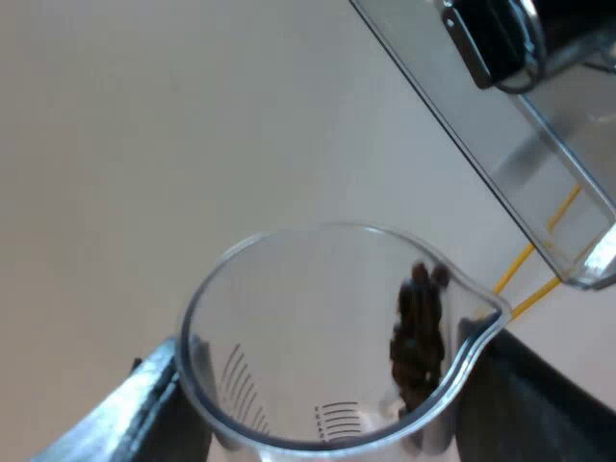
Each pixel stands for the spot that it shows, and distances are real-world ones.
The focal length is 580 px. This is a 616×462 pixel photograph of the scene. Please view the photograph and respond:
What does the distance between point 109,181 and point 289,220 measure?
275 mm

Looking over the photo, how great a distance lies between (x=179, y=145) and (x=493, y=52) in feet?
2.528

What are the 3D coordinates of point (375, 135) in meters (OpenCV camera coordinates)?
(0.099, -0.181, 0.958)

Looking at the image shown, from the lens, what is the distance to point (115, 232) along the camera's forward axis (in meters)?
0.850

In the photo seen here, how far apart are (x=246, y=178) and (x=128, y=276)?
0.231m

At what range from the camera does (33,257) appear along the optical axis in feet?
2.661

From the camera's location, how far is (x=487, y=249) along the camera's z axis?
0.932m

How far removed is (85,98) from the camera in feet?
2.666

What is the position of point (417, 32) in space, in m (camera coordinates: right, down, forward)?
(0.035, -0.073, 0.201)

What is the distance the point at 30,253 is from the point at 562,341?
0.777 metres

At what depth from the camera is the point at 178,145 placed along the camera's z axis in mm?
865

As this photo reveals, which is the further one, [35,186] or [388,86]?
[388,86]

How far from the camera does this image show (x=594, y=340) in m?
0.881

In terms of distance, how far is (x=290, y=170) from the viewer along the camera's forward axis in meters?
0.929

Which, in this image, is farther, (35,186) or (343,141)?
(343,141)

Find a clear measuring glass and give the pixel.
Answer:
(327,337)

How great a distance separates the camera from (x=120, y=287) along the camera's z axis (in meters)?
0.867
